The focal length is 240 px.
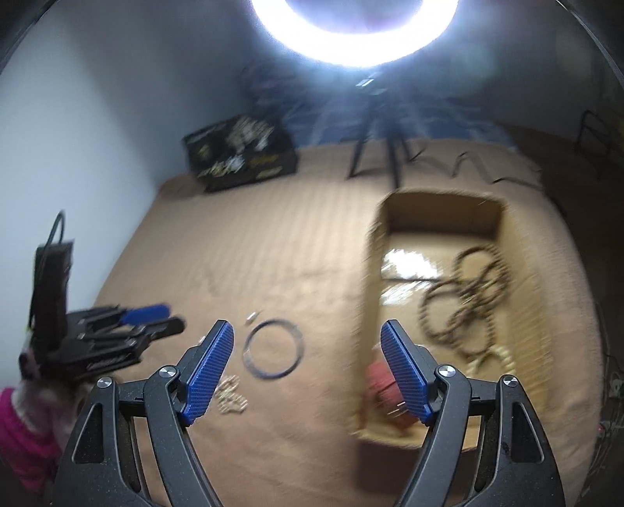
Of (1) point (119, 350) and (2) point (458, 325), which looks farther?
(2) point (458, 325)

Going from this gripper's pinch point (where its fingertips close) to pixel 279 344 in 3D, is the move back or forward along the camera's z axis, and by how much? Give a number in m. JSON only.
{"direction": "forward", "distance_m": 0.143}

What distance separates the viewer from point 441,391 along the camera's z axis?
0.208ft

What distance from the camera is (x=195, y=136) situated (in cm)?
42.5

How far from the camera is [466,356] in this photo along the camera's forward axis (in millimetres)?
192

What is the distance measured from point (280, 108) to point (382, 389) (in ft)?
3.25

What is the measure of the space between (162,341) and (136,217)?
43.8cm

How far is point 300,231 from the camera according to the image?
372mm

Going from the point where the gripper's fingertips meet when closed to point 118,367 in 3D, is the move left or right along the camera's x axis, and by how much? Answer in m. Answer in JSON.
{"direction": "left", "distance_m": 0.141}

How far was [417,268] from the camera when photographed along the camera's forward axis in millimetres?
268

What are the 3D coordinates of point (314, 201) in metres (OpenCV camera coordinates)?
(0.015, -0.099, 0.407)

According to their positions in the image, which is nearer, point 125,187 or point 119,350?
point 119,350

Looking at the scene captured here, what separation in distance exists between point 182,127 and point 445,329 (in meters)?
0.92

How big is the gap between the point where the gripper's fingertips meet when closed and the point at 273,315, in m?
0.18

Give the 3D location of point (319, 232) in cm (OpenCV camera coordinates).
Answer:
(2.1, -4.0, 36.0)

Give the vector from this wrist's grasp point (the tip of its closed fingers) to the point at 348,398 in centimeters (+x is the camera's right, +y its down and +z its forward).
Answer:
(4.2, 10.7, 8.5)

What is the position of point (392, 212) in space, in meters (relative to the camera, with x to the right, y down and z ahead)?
(0.110, -0.059, 0.287)

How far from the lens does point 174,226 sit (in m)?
0.50

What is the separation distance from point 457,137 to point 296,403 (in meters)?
0.61

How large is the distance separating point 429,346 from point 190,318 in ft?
1.08

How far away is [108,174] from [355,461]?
2.536 feet

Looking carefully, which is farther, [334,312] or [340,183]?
[340,183]

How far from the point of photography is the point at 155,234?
1.678 ft

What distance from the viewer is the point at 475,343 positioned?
0.20m

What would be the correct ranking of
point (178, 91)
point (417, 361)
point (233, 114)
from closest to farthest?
point (417, 361), point (178, 91), point (233, 114)

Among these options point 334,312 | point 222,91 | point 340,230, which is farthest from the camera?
point 222,91

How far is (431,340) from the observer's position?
218 millimetres
